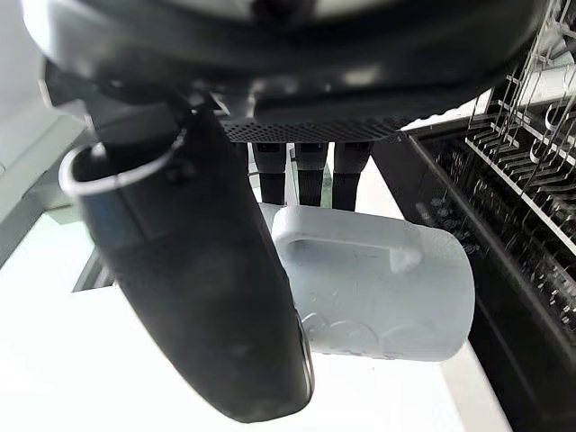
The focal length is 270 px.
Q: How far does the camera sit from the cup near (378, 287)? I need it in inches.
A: 4.3 inches
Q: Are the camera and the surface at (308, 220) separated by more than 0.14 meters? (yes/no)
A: no
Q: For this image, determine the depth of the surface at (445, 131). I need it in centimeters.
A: 61.5 centimeters
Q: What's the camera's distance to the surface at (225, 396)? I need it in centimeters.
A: 6.7 centimeters
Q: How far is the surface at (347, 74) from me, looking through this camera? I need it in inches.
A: 1.8 inches
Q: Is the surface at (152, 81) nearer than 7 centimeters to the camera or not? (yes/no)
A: yes
